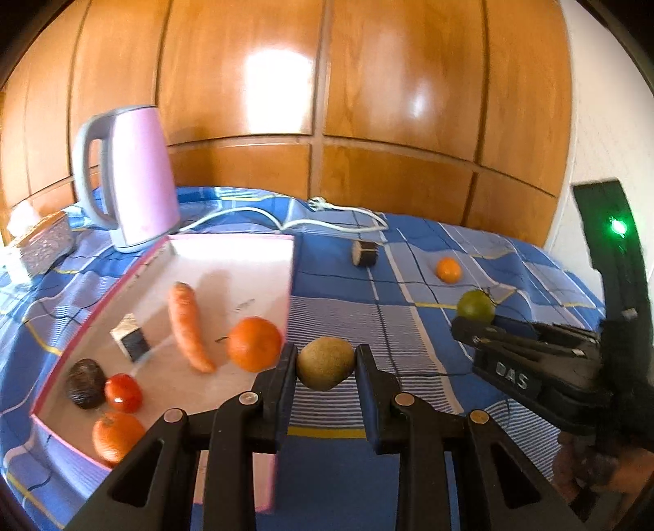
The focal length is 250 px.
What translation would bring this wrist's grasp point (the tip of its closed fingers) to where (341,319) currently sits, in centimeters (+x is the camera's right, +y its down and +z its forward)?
(1.6, -0.1, 11.1)

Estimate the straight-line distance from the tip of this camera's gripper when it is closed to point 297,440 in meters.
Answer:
0.06

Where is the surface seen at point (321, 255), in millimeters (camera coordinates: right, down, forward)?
(-4, -39, 342)

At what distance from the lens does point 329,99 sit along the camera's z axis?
407 mm

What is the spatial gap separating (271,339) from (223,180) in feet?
1.51

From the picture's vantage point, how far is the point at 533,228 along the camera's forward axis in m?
0.56

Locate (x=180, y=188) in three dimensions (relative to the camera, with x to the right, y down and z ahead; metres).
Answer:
(-0.327, -0.218, 0.472)

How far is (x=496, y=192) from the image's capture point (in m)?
0.51

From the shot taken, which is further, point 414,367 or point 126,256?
point 126,256

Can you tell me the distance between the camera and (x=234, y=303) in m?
0.24

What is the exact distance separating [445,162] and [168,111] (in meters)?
0.65

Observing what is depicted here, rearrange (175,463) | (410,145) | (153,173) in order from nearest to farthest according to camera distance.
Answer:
(175,463) → (153,173) → (410,145)

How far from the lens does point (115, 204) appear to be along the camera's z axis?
0.879 ft

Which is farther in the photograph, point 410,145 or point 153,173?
point 410,145

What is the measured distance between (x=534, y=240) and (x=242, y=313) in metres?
0.84

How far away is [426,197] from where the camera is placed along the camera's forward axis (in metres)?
0.53

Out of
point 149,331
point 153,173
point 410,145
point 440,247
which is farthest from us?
point 410,145

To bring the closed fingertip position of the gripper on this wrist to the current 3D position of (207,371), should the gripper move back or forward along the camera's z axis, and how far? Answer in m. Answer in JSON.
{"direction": "forward", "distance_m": 0.030}

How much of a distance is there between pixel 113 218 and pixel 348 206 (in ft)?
1.53

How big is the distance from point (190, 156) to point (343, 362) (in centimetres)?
56.6

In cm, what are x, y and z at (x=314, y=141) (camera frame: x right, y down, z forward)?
(-2.1, -29.6, 46.3)

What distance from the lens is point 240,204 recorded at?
0.49 meters

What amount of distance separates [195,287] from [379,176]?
433mm

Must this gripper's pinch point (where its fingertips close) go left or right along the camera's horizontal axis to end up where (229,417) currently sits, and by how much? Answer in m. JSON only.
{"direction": "left", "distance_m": 0.029}

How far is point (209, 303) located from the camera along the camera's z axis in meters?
0.23

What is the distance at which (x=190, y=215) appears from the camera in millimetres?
454
